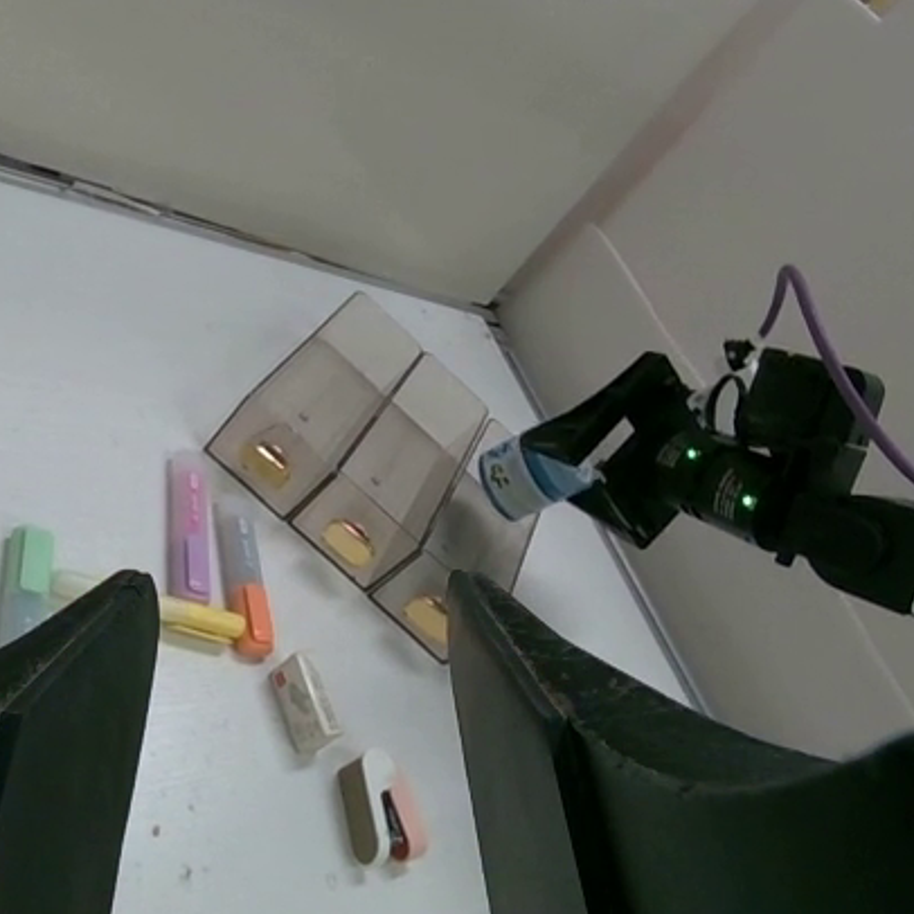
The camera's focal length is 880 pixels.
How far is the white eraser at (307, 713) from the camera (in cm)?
52.6
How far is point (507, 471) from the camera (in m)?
0.691
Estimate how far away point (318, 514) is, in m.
0.622
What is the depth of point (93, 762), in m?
0.110
